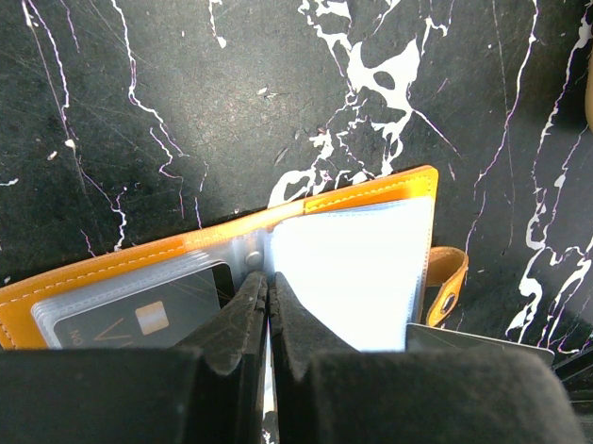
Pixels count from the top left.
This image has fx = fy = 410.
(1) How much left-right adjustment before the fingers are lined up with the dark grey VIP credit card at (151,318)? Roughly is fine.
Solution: left 4cm
